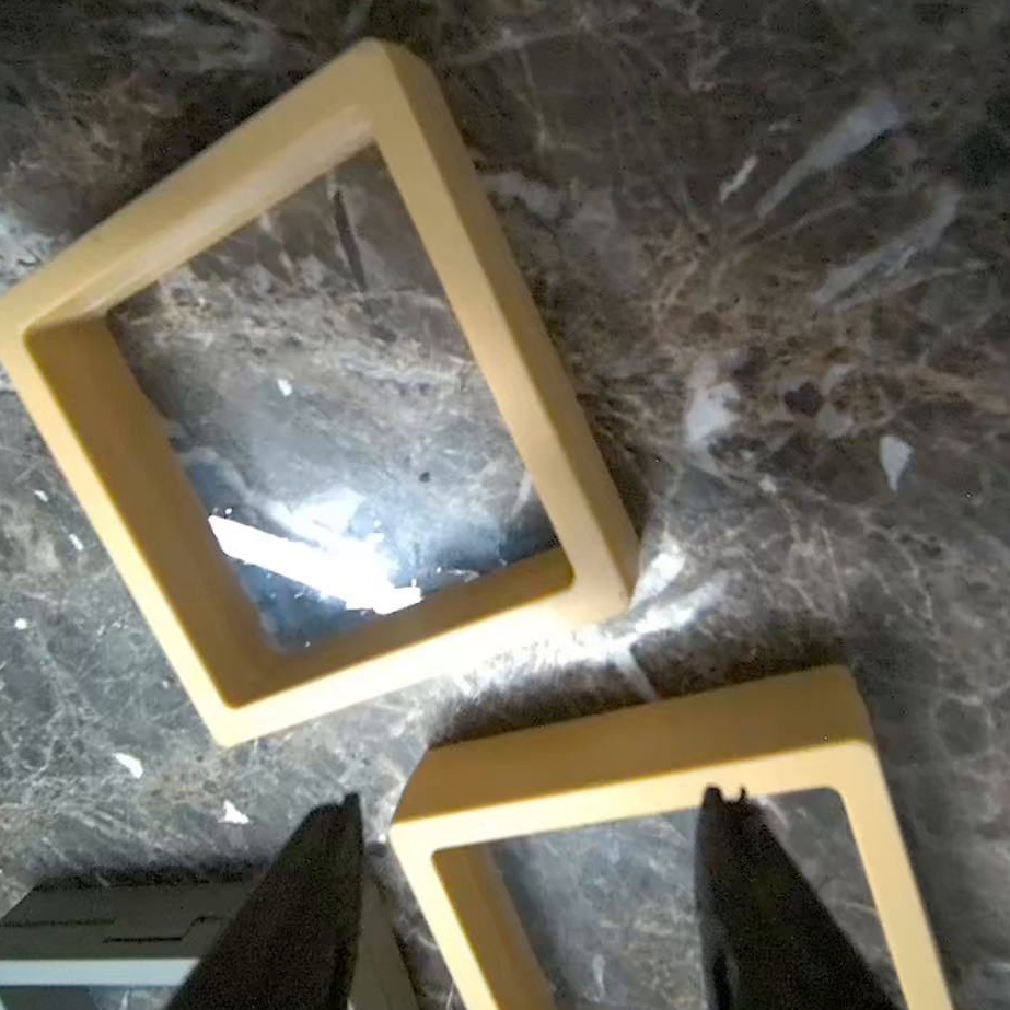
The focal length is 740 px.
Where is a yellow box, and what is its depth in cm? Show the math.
Pixel: (373, 99)
Opposite edges: (187, 166), (465, 666)
Apparent span = sqrt((465 - 187)**2 + (666 - 166)**2) = 572 px
Actual span ~ 8.9 cm
Distance from the camera = focal length * actual span / apparent span = 740 * 8.9 / 572 = 11.5 cm
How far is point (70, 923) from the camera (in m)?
0.186
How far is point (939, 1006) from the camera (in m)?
0.126
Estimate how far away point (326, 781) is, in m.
0.167
